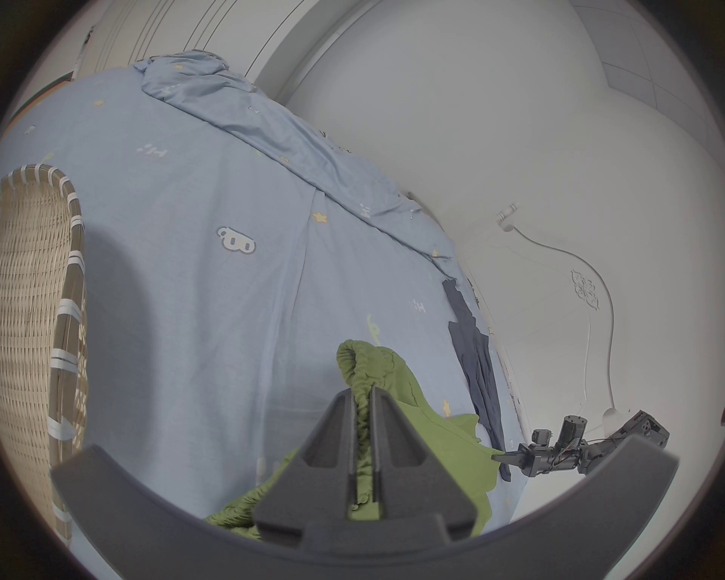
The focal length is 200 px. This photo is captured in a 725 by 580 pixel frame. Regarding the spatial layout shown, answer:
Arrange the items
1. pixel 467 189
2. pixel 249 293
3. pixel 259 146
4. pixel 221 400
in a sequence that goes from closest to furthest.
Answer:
pixel 221 400
pixel 249 293
pixel 259 146
pixel 467 189

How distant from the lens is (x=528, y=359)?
2.421ft

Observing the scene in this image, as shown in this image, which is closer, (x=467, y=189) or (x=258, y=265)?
(x=258, y=265)

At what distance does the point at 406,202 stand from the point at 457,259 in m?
0.784

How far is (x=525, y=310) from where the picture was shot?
32.71 inches

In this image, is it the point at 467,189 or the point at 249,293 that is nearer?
the point at 249,293

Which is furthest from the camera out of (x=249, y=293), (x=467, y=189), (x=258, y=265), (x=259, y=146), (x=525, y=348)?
(x=467, y=189)

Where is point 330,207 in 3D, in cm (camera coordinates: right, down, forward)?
(-7.2, -19.0, 42.5)

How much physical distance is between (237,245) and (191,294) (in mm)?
86

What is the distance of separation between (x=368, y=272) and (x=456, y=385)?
0.333 m

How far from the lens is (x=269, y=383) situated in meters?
0.163

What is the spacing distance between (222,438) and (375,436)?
0.141m

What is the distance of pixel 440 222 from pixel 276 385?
1.760m

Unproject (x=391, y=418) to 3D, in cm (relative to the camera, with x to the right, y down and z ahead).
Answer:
(1.1, 5.2, 7.0)

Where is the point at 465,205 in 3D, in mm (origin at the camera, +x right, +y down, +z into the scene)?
(847, -699, 1433)

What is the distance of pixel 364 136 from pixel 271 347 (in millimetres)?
1503

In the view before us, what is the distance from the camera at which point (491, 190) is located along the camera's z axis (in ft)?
4.105

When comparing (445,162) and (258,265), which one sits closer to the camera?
(258,265)

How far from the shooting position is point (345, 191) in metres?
0.475

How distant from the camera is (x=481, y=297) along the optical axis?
3.461 feet

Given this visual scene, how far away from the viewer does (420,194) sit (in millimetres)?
1539

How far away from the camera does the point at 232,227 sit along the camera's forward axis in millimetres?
218

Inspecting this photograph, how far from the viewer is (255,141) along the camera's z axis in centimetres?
33.6
